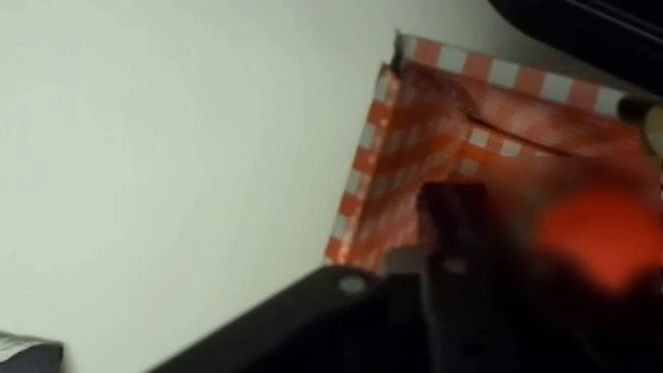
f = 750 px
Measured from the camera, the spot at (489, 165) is 24.7 centimetres away.
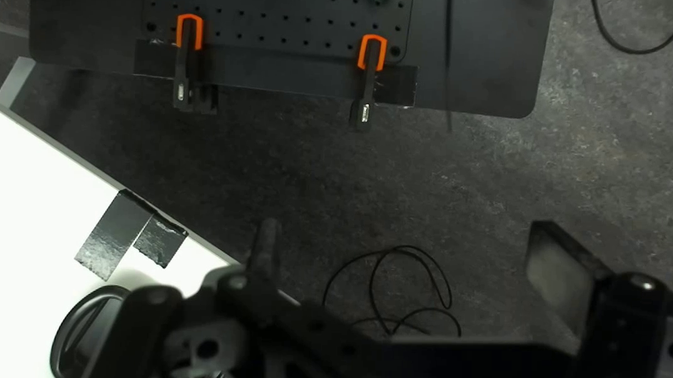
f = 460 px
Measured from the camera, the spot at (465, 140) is 132.1 centimetres away.
